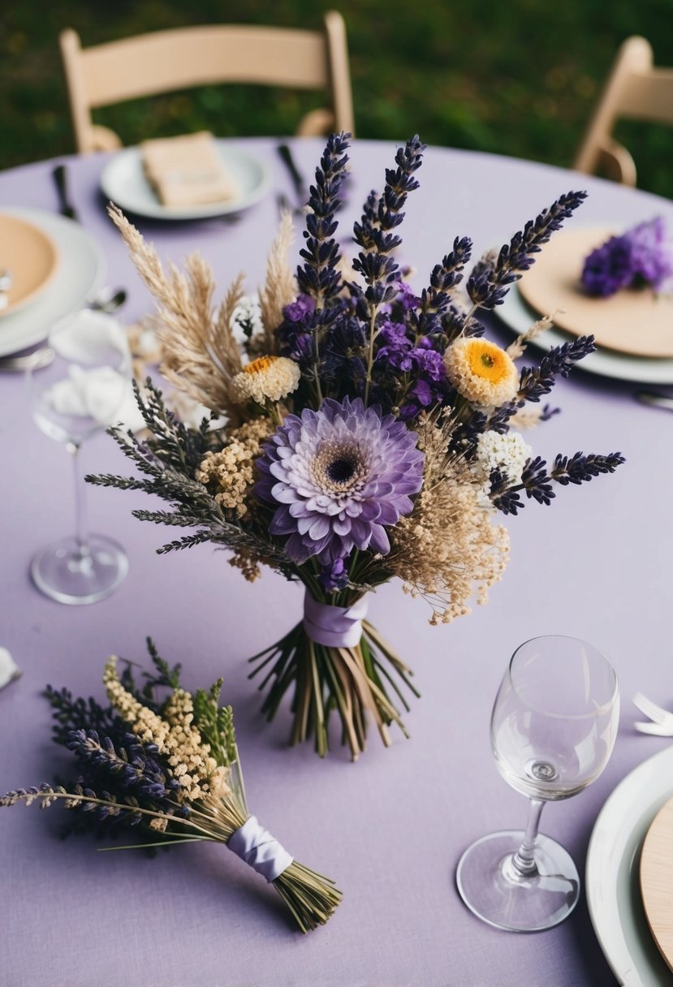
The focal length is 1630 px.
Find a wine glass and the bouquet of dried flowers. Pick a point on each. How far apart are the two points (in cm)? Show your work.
Wine glass: pixel (71, 424), depth ≈ 119.2 cm
Bouquet of dried flowers: pixel (349, 435), depth ≈ 97.2 cm
Gap in the image plane ≈ 20.2 cm
Depth gap = 119.2 - 97.2 = 22.0 cm
Straight-line distance = √(gap in the image plane² + depth gap²) = √(20.2² + 22.0²) = 29.9 cm
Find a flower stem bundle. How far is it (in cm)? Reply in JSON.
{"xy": [334, 687], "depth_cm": 108.5}
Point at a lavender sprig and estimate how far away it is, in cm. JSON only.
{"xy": [323, 247], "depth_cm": 96.1}
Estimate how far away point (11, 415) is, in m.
1.337
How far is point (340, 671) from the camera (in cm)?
108.3
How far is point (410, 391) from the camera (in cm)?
98.6
